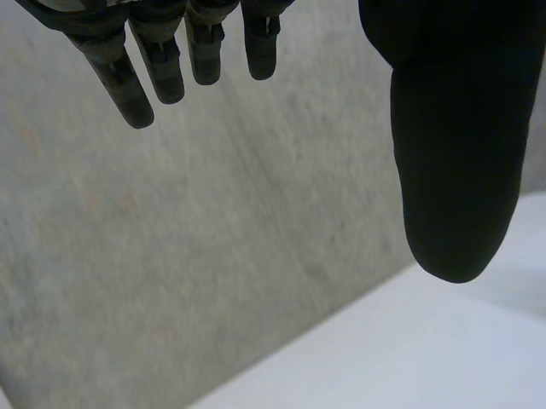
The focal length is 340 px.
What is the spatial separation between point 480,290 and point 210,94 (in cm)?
65.9

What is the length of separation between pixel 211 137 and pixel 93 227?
0.931 feet

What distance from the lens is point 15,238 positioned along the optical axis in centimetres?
58.9

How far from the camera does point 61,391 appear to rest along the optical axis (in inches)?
23.77

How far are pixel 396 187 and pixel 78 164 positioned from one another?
682mm

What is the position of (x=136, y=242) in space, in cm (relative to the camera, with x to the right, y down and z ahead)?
(-26.5, 6.8, 64.2)

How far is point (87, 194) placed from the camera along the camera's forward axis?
621 millimetres

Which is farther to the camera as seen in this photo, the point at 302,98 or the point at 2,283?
the point at 302,98

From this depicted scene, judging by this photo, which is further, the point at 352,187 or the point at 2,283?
the point at 352,187

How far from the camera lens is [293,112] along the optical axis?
2.411ft

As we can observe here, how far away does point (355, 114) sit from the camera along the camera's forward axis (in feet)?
2.54

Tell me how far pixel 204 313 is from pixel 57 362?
272 mm

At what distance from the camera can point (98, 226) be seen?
0.62 meters

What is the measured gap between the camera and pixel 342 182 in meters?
0.76

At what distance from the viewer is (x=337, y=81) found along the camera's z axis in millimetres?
765

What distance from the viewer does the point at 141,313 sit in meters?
0.64

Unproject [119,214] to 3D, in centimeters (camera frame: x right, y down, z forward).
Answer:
(-29.3, 1.3, 63.5)

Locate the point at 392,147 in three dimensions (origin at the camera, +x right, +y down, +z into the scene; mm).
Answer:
(283, -143, 800)

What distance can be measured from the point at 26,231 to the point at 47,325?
17.5 centimetres

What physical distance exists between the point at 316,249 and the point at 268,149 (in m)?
0.24
